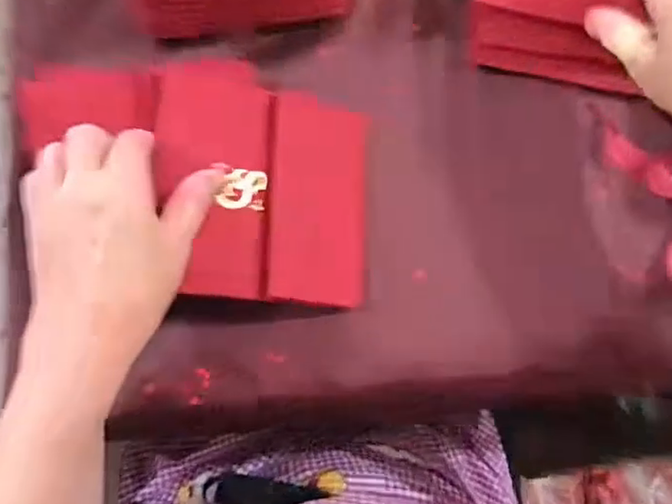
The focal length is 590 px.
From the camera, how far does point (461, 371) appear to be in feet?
1.436

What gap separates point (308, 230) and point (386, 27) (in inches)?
6.73

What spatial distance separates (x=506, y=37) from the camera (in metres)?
0.430

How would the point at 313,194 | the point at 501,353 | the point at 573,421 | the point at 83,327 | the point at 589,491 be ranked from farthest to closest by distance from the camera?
the point at 589,491
the point at 573,421
the point at 501,353
the point at 313,194
the point at 83,327

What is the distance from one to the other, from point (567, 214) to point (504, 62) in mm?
120

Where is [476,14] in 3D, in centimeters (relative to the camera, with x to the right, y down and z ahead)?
(10.3, -17.2, 43.5)

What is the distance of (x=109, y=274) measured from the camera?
296 millimetres

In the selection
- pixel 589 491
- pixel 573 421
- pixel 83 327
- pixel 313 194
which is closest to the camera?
pixel 83 327

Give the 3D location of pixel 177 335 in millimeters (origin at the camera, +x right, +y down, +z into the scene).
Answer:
(-103, 55, 391)

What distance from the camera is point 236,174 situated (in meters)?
0.382

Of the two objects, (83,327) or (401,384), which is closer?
(83,327)

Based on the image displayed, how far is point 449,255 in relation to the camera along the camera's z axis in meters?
0.443

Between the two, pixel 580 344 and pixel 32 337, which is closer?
pixel 32 337

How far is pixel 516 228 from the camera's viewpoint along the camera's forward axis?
1.423ft

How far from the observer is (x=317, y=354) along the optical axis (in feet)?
1.426

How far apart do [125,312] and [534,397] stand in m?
0.293

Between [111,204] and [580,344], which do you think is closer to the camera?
[111,204]

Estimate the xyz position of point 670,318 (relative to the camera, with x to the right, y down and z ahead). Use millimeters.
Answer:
(237, 47, 404)

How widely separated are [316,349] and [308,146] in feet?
0.480

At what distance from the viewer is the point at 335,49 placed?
44.4 centimetres

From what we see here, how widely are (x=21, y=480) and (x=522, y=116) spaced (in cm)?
38.9

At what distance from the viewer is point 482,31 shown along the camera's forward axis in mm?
435

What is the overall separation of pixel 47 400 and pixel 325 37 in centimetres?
30.3
